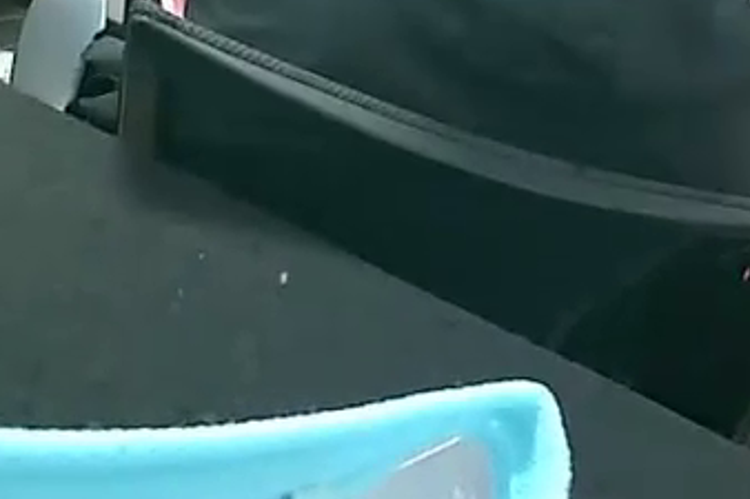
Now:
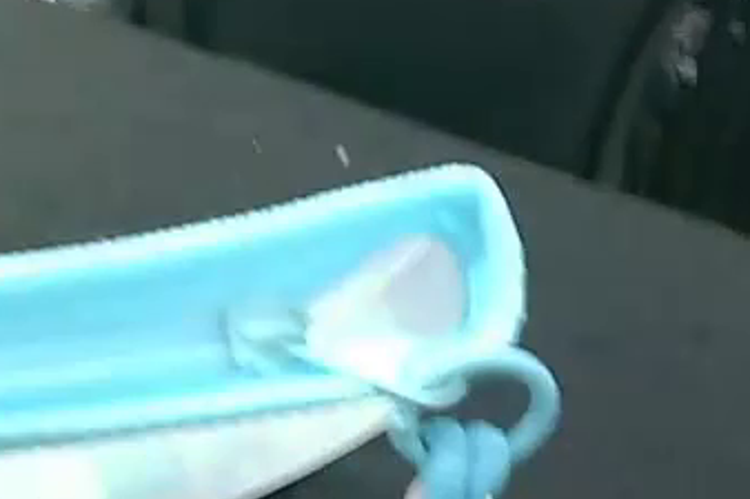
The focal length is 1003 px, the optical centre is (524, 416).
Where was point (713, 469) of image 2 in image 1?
out of view
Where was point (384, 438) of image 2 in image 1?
out of view
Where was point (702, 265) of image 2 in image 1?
[614, 425]
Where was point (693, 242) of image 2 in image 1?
[608, 403]
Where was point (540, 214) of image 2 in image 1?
[469, 359]
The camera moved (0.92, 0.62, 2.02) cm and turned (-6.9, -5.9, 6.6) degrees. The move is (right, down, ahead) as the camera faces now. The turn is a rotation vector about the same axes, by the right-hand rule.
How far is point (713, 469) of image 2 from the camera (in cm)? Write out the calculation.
Same point in image 1: out of view, so can't triangulate
Estimated depth ~ 34.4 cm
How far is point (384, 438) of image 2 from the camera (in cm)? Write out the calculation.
Same point in image 1: out of view, so can't triangulate
Estimated depth ~ 33.0 cm
